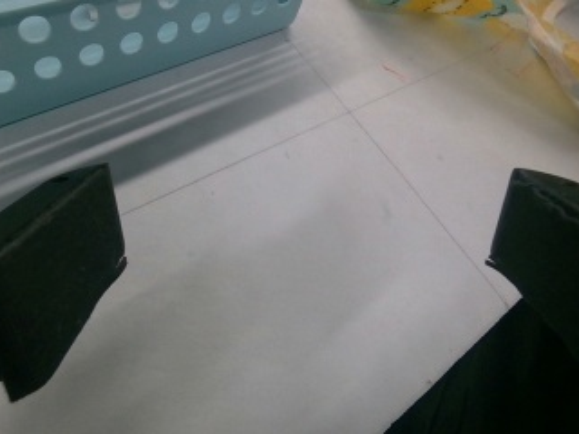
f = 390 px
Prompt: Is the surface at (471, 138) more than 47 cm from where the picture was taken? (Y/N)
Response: N.

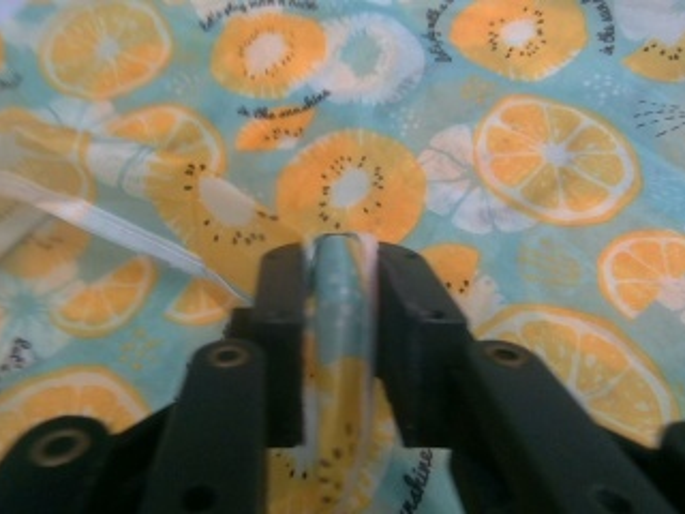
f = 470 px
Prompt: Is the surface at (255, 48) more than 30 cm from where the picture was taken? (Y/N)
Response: N.

